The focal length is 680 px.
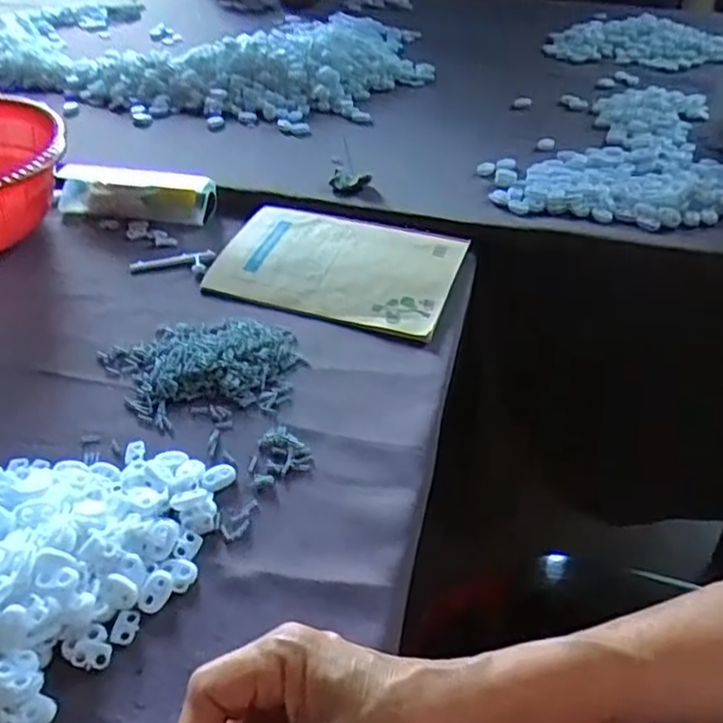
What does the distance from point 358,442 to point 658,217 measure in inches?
15.43

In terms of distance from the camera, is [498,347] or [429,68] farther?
[429,68]

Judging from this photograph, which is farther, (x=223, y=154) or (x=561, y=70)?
(x=561, y=70)

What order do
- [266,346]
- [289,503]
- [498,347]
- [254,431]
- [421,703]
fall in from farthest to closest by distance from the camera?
1. [498,347]
2. [266,346]
3. [254,431]
4. [289,503]
5. [421,703]

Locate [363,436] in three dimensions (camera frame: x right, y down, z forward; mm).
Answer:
(1, 52, 466)

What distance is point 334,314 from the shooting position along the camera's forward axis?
1.866 feet

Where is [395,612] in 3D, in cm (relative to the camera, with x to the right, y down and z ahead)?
(1.8, 13.7, 37.1)

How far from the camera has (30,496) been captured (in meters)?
0.401

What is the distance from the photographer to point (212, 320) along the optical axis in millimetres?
558

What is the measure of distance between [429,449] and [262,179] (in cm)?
40.1

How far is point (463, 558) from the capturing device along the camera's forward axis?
918mm

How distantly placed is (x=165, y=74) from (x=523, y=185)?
1.671 feet

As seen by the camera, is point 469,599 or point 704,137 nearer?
point 704,137

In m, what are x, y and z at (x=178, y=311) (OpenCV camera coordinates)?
(-0.154, -0.042, 0.570)

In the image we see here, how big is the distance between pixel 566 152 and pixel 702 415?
0.329 metres

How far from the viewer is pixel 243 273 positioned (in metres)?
0.606

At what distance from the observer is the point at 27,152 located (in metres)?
0.703

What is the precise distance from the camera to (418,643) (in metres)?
0.903

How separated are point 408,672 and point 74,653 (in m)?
0.179

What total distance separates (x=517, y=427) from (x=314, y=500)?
452 mm

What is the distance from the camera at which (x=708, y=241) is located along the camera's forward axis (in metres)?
0.637

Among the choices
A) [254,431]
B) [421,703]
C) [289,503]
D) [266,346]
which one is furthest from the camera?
[266,346]

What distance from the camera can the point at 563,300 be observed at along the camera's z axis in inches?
26.74
